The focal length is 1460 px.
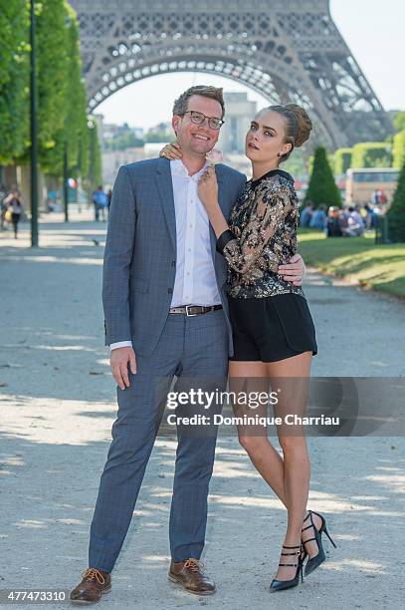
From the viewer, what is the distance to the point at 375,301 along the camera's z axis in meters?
18.8

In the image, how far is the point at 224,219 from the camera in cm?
509

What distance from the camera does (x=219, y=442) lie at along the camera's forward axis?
8406mm

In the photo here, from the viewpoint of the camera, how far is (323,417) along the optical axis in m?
9.52

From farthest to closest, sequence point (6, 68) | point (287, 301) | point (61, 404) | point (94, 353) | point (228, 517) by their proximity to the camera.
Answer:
point (6, 68)
point (94, 353)
point (61, 404)
point (228, 517)
point (287, 301)

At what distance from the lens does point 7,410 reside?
937cm

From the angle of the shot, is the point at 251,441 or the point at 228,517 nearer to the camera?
the point at 251,441

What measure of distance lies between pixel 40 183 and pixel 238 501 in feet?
213

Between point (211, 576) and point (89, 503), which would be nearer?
point (211, 576)

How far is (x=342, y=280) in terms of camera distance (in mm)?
23875

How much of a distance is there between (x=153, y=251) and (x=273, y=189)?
0.47 metres

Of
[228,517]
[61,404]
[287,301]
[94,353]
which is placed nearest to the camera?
[287,301]

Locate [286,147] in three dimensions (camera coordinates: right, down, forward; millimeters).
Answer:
(293, -552, 5113)

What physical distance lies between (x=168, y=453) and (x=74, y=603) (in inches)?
122

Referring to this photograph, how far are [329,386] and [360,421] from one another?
1.62 metres

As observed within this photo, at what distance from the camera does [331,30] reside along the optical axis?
78312mm

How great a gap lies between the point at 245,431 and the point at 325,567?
68 cm

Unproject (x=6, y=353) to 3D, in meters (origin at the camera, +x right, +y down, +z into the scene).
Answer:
(-1.68, 0.41, 12.49)

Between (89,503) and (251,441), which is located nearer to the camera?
(251,441)

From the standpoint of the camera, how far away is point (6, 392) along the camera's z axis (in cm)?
1020

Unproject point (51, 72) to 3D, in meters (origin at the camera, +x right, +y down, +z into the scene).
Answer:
(-5.16, -7.93, 49.84)

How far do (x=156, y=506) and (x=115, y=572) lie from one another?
121cm

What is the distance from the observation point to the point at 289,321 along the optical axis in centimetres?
503
